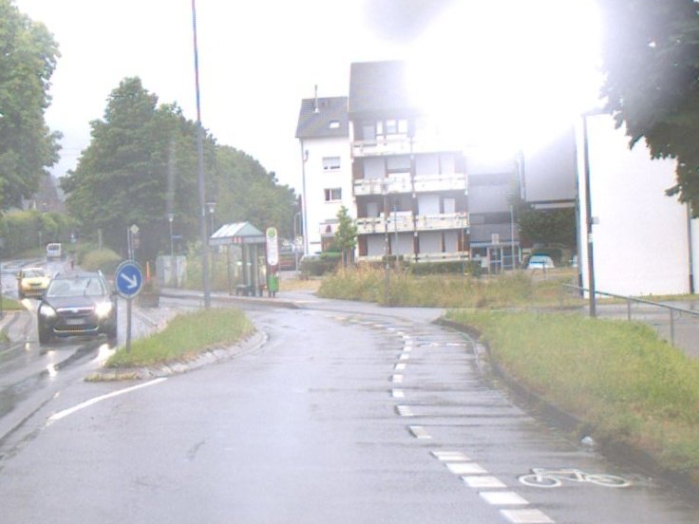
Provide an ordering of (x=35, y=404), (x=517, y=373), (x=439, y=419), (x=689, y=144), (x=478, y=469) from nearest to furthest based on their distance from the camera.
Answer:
(x=478, y=469) < (x=689, y=144) < (x=439, y=419) < (x=35, y=404) < (x=517, y=373)

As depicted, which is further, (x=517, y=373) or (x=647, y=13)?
(x=517, y=373)

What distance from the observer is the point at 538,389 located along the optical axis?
17.2 metres

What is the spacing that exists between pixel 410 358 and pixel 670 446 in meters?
12.5

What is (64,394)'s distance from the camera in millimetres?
18930

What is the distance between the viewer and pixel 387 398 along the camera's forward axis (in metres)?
17.9

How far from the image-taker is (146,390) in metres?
21.1

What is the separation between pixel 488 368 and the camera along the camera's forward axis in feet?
71.8

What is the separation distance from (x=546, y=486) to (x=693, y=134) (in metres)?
3.45

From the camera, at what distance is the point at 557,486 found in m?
11.2

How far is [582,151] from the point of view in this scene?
48.4m

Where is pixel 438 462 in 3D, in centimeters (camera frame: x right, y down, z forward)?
(70, 152, 1231)

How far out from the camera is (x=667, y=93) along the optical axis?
12.9 meters

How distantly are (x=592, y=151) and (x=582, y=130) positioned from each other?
697 millimetres

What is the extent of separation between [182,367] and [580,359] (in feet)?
19.3

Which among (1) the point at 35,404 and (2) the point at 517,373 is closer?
(1) the point at 35,404

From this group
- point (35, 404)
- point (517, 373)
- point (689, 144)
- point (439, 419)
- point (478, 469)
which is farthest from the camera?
point (517, 373)

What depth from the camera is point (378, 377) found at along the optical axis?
21.0 metres

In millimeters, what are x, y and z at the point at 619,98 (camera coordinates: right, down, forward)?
(2457, -1429, 14217)

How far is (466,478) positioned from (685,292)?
37742mm

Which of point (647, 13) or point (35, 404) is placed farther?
point (35, 404)

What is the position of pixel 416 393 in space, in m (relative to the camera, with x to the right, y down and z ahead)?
(0.79, 1.49, 18.34)

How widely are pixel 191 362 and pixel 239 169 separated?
322cm
